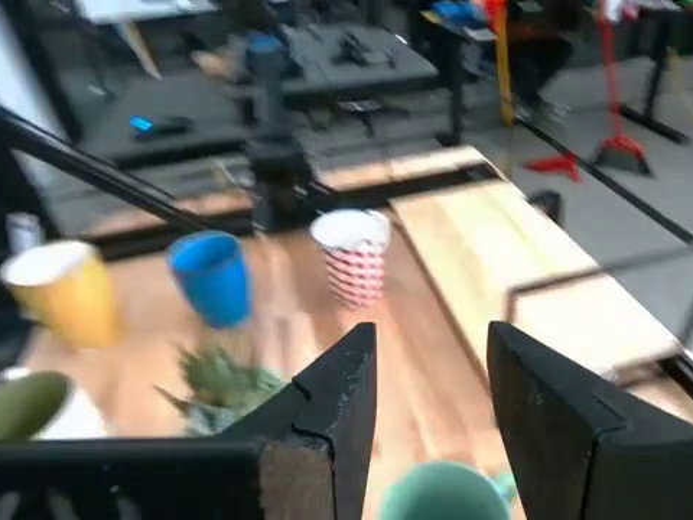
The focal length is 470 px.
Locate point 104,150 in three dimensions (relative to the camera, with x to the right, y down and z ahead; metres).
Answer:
(-0.487, -0.221, 0.998)

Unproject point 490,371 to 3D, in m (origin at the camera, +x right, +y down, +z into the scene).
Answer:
(0.031, 0.024, 0.098)

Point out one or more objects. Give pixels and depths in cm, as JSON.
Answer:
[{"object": "teal mug", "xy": [442, 493], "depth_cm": 34.1}]

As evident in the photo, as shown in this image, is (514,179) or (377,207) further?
(514,179)

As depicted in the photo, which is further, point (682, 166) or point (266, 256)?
point (682, 166)

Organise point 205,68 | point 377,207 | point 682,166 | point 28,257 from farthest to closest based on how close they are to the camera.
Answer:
point 682,166
point 205,68
point 377,207
point 28,257

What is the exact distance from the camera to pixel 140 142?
1.021m

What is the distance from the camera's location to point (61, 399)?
47.4 cm

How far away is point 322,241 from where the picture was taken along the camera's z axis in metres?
0.570

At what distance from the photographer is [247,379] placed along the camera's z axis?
43.5 centimetres

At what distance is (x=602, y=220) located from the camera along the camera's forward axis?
2.247 metres

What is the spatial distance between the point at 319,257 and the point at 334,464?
670mm

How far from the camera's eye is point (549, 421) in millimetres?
70

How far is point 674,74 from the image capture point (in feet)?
12.395

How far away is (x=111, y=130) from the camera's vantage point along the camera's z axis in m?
1.086

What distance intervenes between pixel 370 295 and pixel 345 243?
9.0 cm

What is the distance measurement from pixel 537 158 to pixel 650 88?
1.124 m

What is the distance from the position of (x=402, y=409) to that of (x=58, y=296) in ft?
1.343
